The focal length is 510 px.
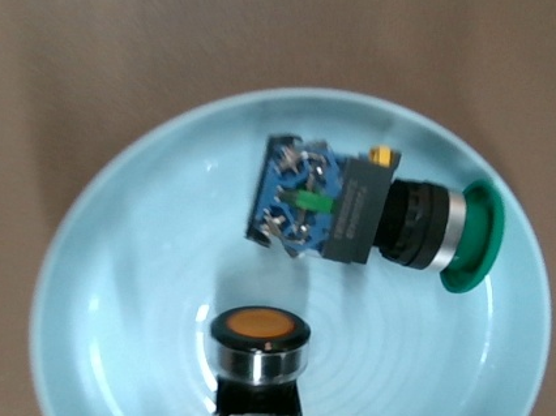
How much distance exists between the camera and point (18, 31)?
16.9 cm

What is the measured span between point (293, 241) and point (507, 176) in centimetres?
9.1

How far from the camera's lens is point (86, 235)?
0.171m

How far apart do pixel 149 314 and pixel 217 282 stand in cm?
2.9

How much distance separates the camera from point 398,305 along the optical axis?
196 millimetres

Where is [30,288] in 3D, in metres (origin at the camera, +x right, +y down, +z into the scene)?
(-0.094, 0.031, 0.185)

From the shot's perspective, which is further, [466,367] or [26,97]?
[466,367]

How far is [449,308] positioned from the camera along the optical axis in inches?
7.81

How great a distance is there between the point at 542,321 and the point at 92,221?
16.4cm

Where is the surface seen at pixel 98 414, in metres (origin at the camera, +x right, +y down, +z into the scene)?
(-0.071, 0.081, 0.189)

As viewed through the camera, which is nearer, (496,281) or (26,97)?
(26,97)

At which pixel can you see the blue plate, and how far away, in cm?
(124, 324), 18.7 cm

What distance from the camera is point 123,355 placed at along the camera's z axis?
7.45 inches

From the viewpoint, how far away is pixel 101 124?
17.7 cm

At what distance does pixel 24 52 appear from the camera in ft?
0.558

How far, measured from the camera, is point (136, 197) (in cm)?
17.5
